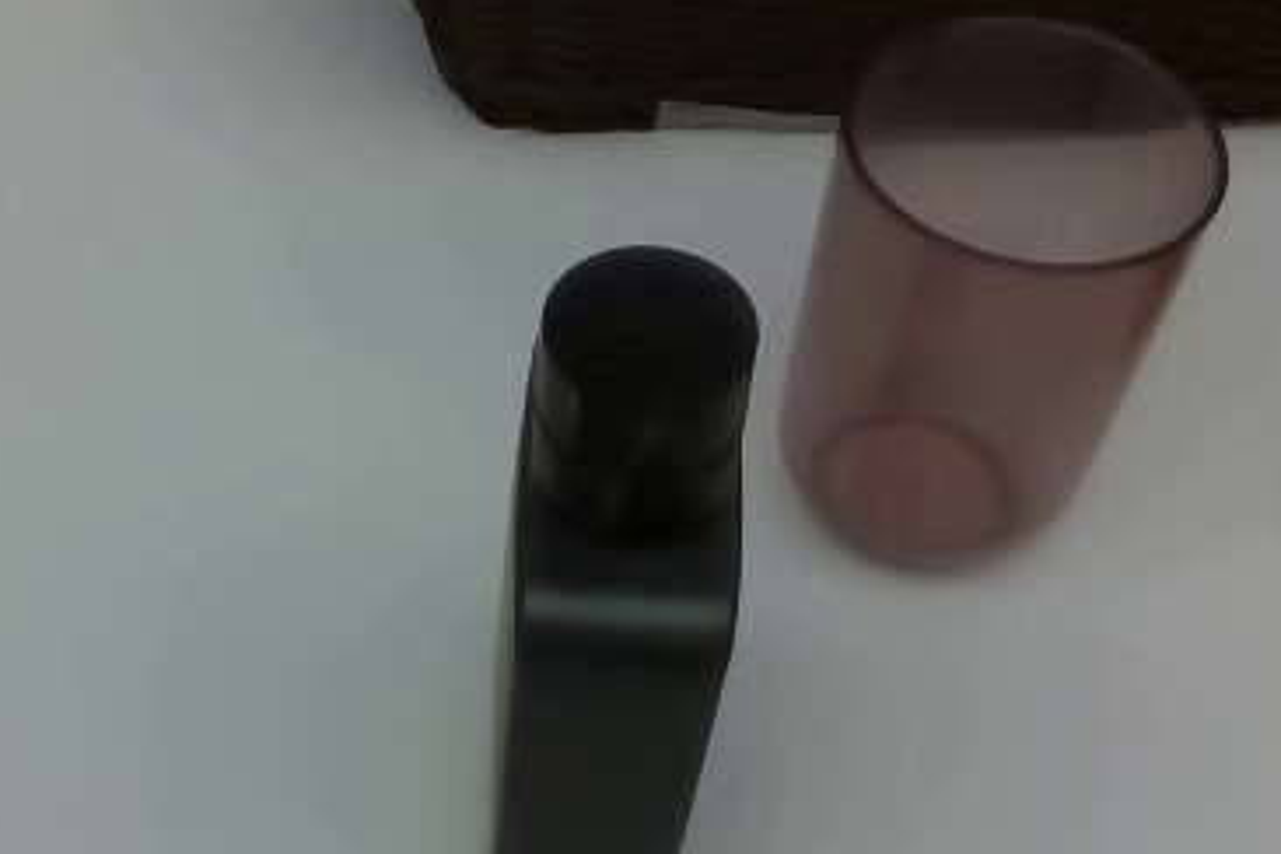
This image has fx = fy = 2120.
<question>If the dark pump bottle at (631, 435) is going to bump into the mauve cup by moving sideways, it has to move which way in the picture, right or left? Return JSON.</question>
<answer>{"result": "right"}</answer>
<question>If this picture were rotated 90 degrees counterclockwise, which of the mauve cup or the dark pump bottle at (631, 435) would be further left? Return JSON.</question>
<answer>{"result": "the mauve cup"}</answer>
<question>With 12 o'clock as straight ahead, which is closer to the direction of the mauve cup for a viewer in front of the camera looking back at it: 9 o'clock or 3 o'clock? Return JSON.</question>
<answer>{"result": "9 o'clock"}</answer>
